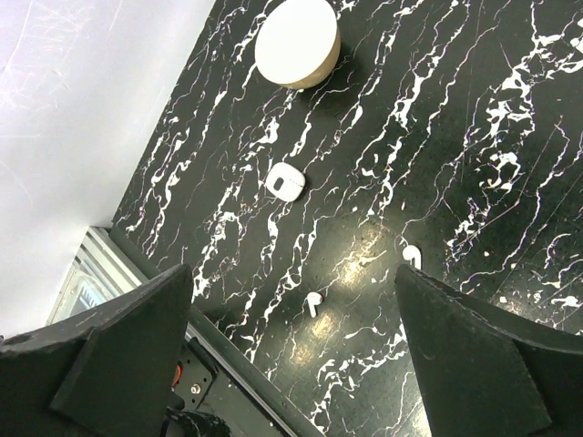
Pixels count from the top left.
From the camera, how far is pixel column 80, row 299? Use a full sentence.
Measured from the camera, pixel column 80, row 299 is 69.6 cm away.
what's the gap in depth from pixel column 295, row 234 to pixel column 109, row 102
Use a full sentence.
Taking pixel column 295, row 234 as the reference, pixel column 109, row 102 is farther away by 11.9 cm.
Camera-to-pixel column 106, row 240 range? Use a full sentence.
Relative to the camera, pixel column 106, row 240 sits at a depth of 68.6 cm.
